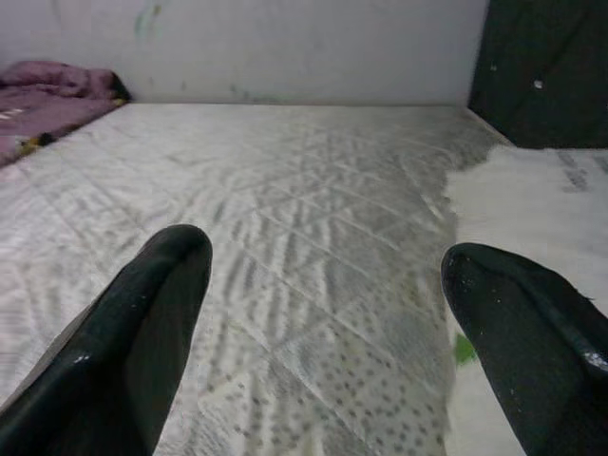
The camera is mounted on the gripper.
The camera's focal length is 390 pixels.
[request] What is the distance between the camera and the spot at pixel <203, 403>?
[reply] It's about 0.392 meters away.
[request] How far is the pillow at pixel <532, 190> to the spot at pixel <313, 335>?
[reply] Best guess: 0.325 meters.
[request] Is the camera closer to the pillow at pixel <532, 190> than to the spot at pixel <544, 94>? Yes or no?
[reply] Yes.
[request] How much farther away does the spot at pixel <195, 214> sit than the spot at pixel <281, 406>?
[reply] Around 0.332 meters deeper.
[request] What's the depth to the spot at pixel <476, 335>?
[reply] I'd estimate 0.089 meters.
